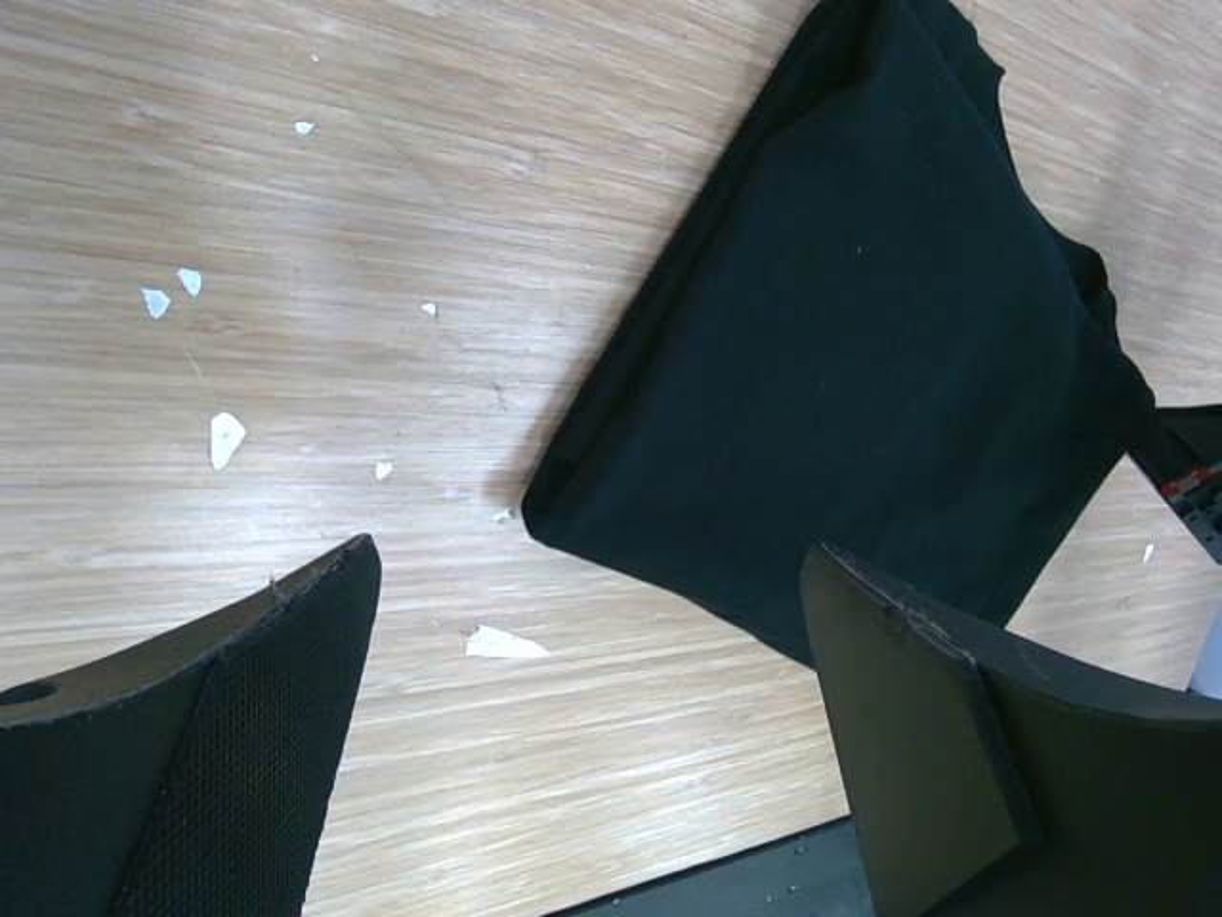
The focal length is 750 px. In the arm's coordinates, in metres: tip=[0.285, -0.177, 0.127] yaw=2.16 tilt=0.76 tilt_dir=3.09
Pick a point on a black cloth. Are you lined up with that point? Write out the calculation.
Black cloth: pixel (863, 358)
Spot straight below the gripper: (426, 431)
Offset right in the picture ≈ 0.189 m
Offset up in the picture ≈ 0.011 m
Picture right, in the arm's axes = (cos(yaw), sin(yaw)) = (cos(2.16), sin(2.16)) = (-0.556, 0.831)
Picture up, in the arm's axes = (-sin(yaw), cos(yaw)) = (-0.831, -0.556)
Move = offset right × picture right + offset up × picture up = 0.189 × (-0.556, 0.831) + 0.011 × (-0.831, -0.556) = (-0.114, 0.151) m
Goal = tip + move = (0.285, -0.177) + (-0.114, 0.151) = (0.171, -0.026) m
Distance to move = √((-0.114)² + 0.151²) = 0.189 m
Lined up (within 0.02 m)? 0.189 ≥ 0.02, so no
